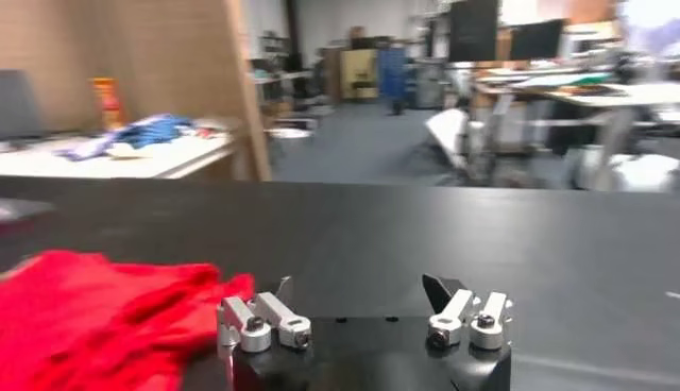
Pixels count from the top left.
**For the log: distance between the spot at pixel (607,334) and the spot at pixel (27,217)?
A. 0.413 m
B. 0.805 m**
B

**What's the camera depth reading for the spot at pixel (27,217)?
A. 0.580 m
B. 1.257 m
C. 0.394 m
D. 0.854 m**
A

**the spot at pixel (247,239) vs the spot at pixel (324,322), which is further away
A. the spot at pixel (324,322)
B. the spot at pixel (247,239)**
B

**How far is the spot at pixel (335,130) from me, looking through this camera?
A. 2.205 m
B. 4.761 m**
B

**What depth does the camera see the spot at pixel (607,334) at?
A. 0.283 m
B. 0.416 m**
A

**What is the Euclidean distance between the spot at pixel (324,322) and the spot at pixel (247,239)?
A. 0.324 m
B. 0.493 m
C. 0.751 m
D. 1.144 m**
A

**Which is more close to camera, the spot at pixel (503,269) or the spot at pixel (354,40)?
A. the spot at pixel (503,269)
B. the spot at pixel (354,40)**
A

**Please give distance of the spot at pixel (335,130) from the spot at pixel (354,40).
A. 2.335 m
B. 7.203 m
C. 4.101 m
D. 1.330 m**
A

